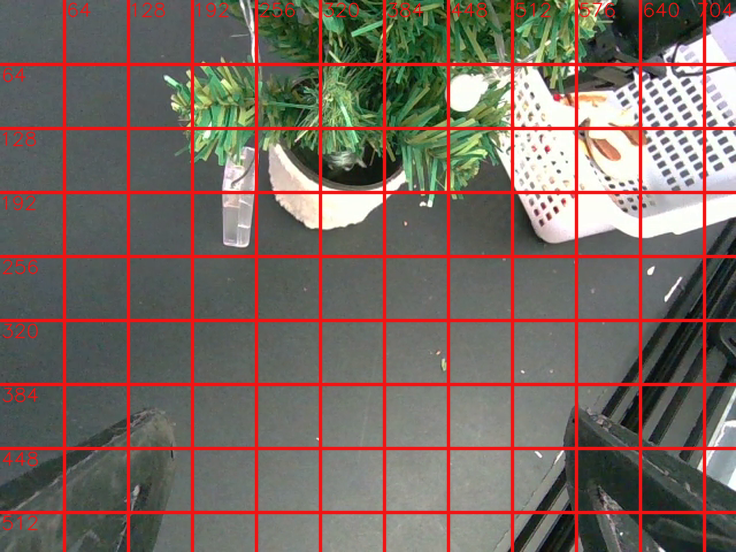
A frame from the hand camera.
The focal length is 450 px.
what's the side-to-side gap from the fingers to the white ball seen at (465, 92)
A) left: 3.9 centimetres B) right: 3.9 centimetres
B) right: 3.9 centimetres

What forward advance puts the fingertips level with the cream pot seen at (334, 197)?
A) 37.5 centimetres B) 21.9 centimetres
B) 21.9 centimetres

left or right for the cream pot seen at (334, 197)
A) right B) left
B) left

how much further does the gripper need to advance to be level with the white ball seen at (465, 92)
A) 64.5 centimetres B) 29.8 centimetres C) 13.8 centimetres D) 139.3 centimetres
C) 13.8 centimetres

